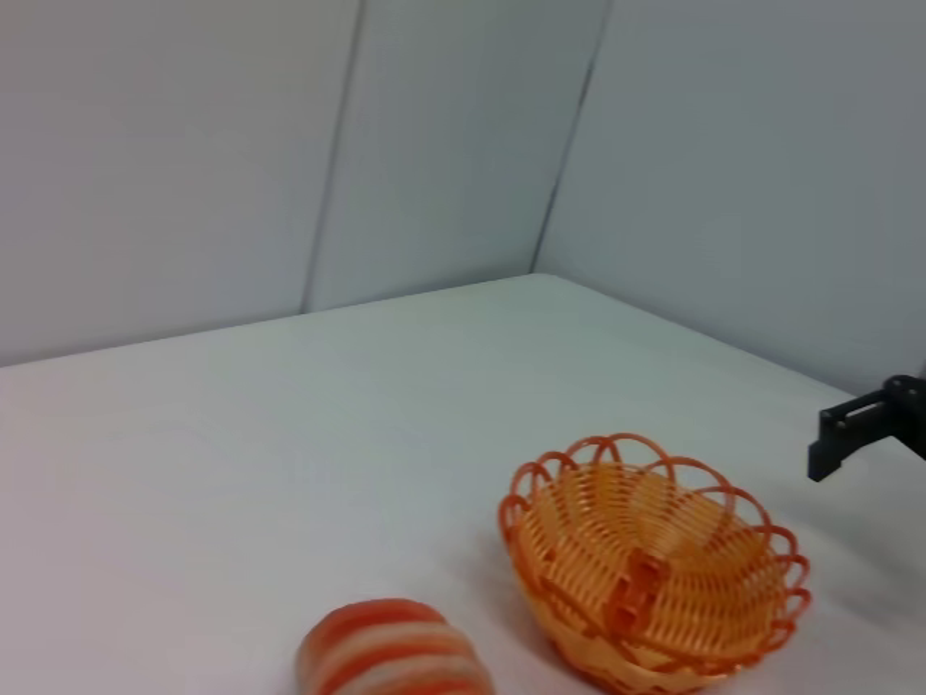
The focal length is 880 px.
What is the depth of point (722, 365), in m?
0.778
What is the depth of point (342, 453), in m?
0.448
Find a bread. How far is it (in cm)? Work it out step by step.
Position in the image: (394, 653)
Opposite edges: (300, 646), (472, 646)
Size in the image = 472 - 300 = 172 px
Physical size ≈ 5.3 cm
Depth = focal length · physical size / size in the image = 880 · 5.3 / 172 = 27.1 cm
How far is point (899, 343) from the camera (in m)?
0.778
